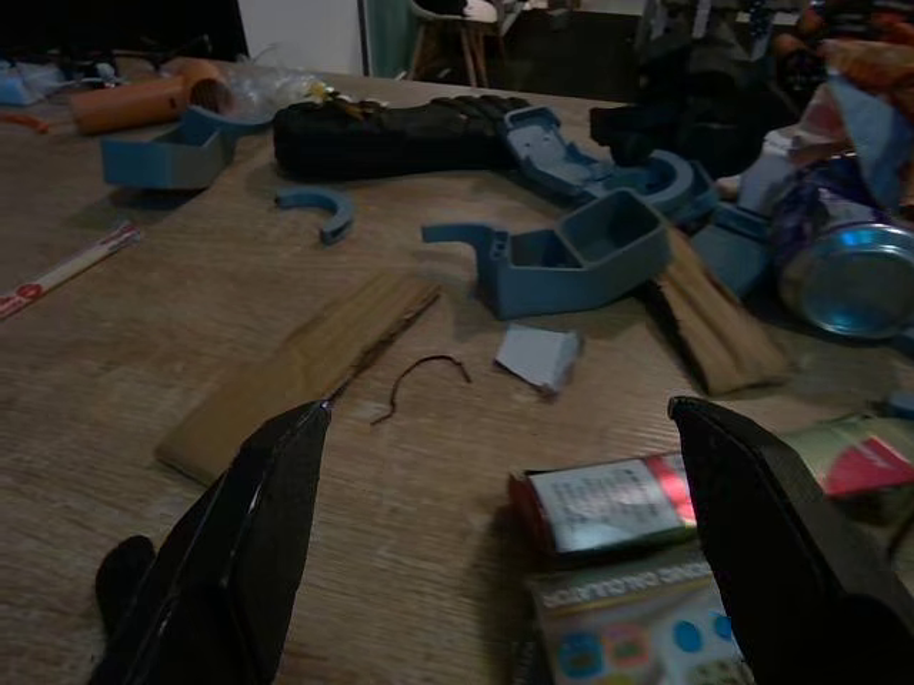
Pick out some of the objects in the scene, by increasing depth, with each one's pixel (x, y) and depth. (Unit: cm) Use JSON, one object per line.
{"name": "calculator box", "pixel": [663, 620], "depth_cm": 16.8}
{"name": "aluminum can", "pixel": [844, 266], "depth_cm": 27.2}
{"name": "cardboard piece", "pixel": [729, 348], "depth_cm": 27.8}
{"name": "cardboard piece", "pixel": [344, 338], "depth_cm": 28.2}
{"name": "small white paper piece", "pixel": [543, 358], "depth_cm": 28.3}
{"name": "blue plastic part", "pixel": [616, 241], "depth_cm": 33.4}
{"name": "blue plastic part", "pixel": [734, 247], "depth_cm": 33.5}
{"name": "blue plastic part", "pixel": [679, 189], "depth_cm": 35.8}
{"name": "blue plastic part", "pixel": [340, 206], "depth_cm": 38.3}
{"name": "blue plastic part", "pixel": [193, 154], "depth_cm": 39.6}
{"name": "orange cylinder", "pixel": [199, 82], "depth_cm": 48.7}

